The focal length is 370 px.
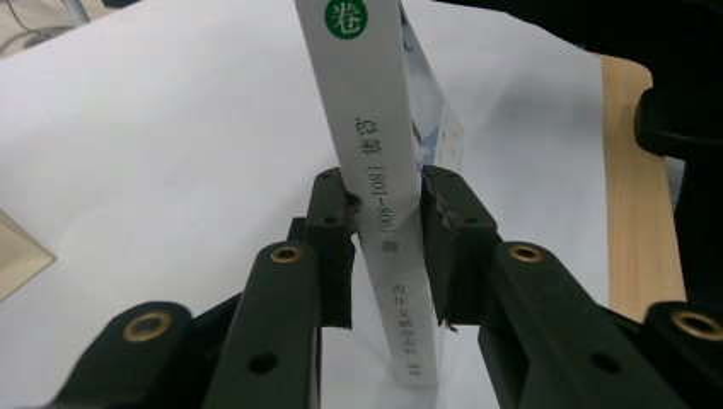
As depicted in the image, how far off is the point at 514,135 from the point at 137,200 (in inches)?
10.10

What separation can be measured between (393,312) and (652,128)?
0.295 metres

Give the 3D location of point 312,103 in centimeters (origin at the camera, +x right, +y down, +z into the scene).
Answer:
(-3.8, -8.0, 29.3)

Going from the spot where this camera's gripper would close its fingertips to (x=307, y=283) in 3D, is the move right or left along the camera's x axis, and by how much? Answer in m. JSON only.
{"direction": "left", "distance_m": 0.019}

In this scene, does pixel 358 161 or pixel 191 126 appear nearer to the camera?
pixel 358 161

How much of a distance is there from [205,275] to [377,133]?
0.468ft

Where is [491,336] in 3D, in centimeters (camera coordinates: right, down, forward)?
(2.6, 2.7, 7.4)

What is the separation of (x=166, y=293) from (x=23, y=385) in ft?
0.200

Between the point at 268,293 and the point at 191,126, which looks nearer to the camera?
the point at 268,293

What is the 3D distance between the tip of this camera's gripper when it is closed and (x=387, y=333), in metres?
0.043

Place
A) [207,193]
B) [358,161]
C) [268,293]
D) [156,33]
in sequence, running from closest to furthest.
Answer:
[268,293], [358,161], [207,193], [156,33]

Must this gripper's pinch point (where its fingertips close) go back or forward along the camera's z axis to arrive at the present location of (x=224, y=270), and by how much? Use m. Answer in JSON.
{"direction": "forward", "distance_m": 0.078}

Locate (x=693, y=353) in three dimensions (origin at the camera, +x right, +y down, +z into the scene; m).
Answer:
(0.049, 0.022, 0.054)

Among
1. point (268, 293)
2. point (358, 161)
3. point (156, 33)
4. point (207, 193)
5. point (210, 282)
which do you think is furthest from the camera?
point (156, 33)

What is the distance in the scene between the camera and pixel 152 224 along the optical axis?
209 millimetres

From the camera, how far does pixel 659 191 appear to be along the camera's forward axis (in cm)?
26.6

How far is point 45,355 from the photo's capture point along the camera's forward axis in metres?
0.161

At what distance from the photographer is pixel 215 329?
6.7 centimetres

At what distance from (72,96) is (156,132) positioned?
9.7cm

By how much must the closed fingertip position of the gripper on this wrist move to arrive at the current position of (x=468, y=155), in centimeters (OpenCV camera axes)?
(6.3, -3.5, 14.1)

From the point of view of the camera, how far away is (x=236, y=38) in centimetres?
36.7

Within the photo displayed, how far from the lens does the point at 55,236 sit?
0.666 feet

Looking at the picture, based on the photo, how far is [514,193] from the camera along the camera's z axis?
0.231m

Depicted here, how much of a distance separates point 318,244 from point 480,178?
18.3 cm

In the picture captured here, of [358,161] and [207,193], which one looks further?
[207,193]

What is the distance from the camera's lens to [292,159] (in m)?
0.247

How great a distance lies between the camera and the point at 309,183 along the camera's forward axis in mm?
233
